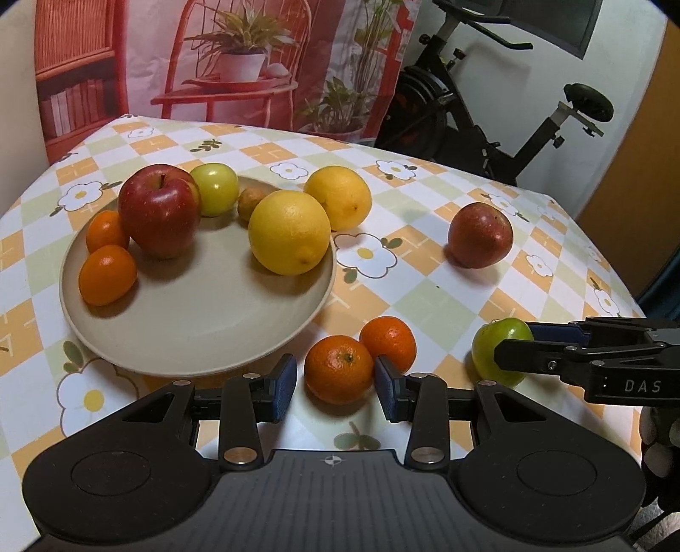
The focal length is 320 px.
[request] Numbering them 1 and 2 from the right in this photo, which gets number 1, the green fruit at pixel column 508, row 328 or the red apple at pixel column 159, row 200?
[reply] The green fruit.
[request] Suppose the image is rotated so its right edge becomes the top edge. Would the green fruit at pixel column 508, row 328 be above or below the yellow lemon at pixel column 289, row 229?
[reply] Above.
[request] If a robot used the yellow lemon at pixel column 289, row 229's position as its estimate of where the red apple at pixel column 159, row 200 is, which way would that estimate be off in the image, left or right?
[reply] Right.
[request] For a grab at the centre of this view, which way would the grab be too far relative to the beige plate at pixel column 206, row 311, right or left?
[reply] Right.
